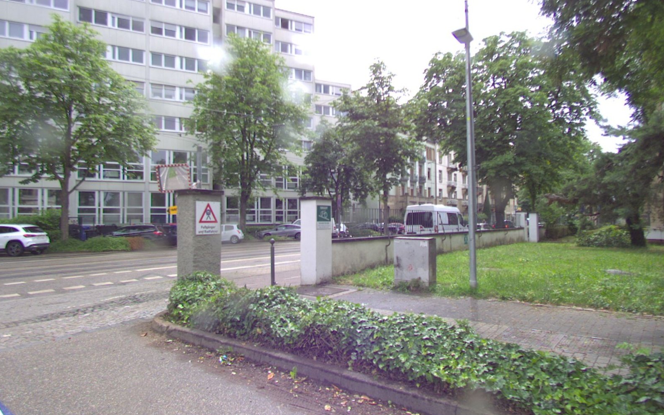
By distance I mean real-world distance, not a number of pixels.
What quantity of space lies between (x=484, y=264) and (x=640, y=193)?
333 inches

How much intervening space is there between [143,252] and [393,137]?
51.2 feet

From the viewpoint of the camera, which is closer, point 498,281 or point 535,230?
point 498,281

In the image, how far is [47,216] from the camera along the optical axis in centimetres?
2919

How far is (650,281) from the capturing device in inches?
300

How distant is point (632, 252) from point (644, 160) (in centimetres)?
333

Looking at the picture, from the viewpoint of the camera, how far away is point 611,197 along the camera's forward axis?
674 inches

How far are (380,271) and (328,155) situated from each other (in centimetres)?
3288

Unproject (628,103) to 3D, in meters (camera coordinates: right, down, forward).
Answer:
(6.94, -2.37, 9.77)

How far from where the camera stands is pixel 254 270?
14.1 metres

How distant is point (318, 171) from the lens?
41.3 meters

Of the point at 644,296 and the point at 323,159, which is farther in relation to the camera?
the point at 323,159

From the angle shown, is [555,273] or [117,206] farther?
[117,206]

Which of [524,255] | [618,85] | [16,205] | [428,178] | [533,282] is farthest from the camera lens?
[428,178]

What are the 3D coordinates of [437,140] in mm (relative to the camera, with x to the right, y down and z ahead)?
(8765, -5431, 34710)

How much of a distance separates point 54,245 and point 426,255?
27.4 meters

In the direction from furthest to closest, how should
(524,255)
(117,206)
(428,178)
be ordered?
(428,178) > (117,206) > (524,255)

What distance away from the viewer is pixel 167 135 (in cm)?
3753

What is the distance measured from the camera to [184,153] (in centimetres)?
3822

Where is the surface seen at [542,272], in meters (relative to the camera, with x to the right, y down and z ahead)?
(4.67, 1.41, 9.26)

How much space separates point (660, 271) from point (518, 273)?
3667 mm

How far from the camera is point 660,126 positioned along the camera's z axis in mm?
15179

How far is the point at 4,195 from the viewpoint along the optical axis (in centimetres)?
3499
